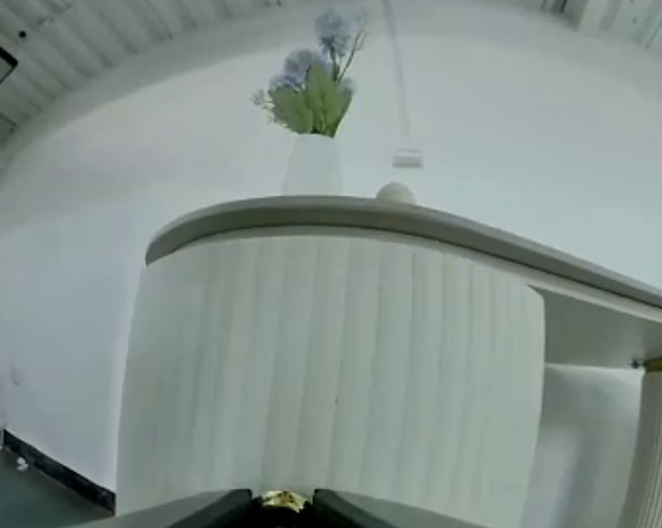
The camera depth at pixel (30,470) is 690mm.
Looking through the camera, pixel (80,255) is about 1055mm away.
Of pixel (424,264) and pixel (253,127), the camera is farther from pixel (253,127).
Between pixel (33,484) and pixel (210,84), the more distant from the lens is pixel (210,84).
The range from the camera to pixel (142,202) is 1081mm.
